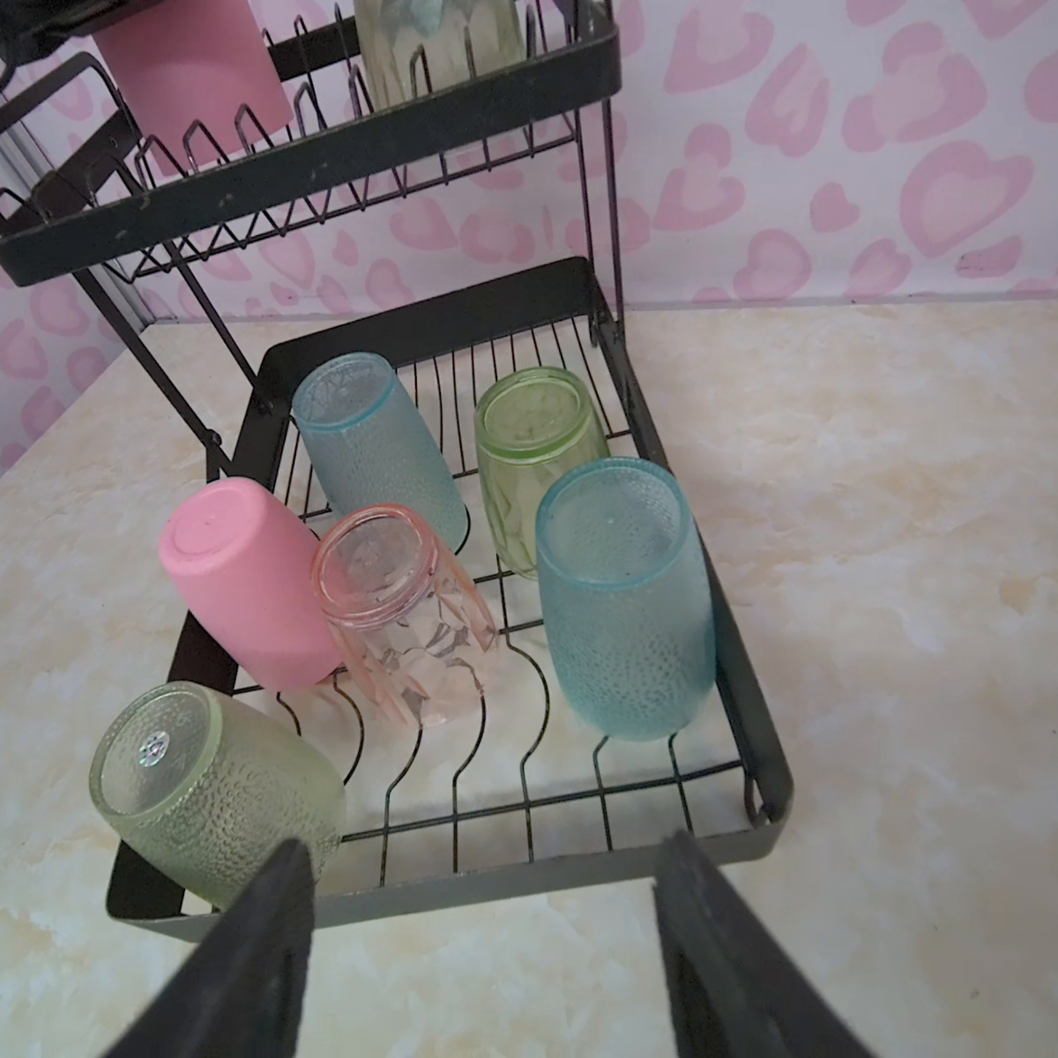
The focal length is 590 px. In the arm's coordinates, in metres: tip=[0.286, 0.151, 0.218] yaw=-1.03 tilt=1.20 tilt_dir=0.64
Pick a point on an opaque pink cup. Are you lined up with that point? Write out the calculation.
Opaque pink cup: at (194, 91)
Spot straight below the gripper: (609, 1009)
Error right in the image ≈ -0.117 m
Error up in the image ≈ 0.291 m
Image right, in the arm's axes = (cos(yaw), sin(yaw)) = (cos(-1.03), sin(-1.03)) = (0.515, -0.857)
Image up, in the arm's axes = (-sin(yaw), cos(yaw)) = (0.857, 0.515)
Move = error right · image right + error up · image up = -0.117 · (0.515, -0.857) + 0.291 · (0.857, 0.515) = (0.189, 0.250) m
Target = tip + move = (0.286, 0.151) + (0.189, 0.250) = (0.475, 0.401) m
Length of the move = √(0.189² + 0.250²) = 0.313 m
Lined up (within 0.02 m)? 0.313 ≥ 0.02, so no
